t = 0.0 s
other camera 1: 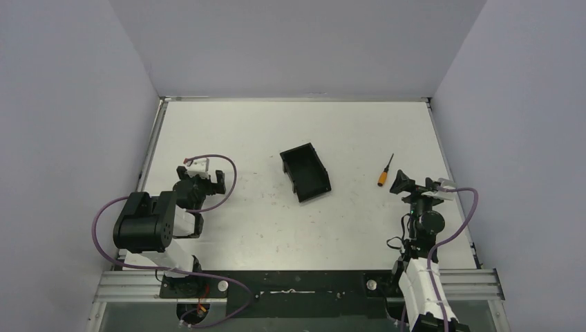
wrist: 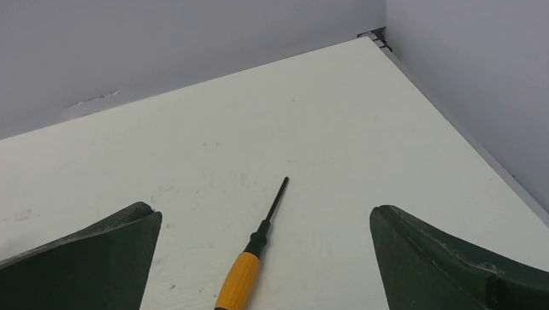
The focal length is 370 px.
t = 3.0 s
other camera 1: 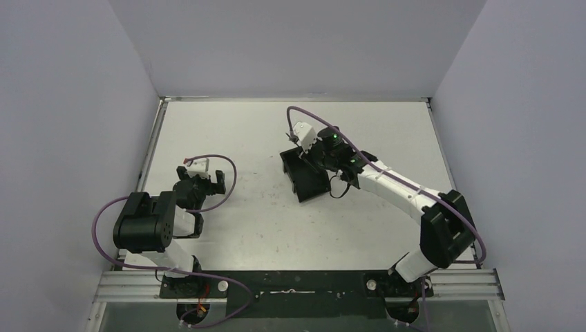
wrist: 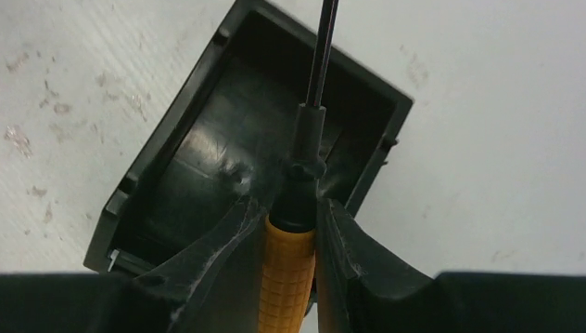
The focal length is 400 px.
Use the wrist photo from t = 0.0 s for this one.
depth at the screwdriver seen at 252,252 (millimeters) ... 313
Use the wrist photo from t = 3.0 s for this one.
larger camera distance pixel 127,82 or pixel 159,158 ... pixel 127,82
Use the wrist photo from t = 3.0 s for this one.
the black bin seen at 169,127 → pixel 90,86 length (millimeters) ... 97
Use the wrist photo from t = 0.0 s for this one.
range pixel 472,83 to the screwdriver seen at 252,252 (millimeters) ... 302
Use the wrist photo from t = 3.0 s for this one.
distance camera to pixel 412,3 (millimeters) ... 331
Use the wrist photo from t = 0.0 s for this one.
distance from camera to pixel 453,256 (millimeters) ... 90
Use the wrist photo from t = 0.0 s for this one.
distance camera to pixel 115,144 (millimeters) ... 512
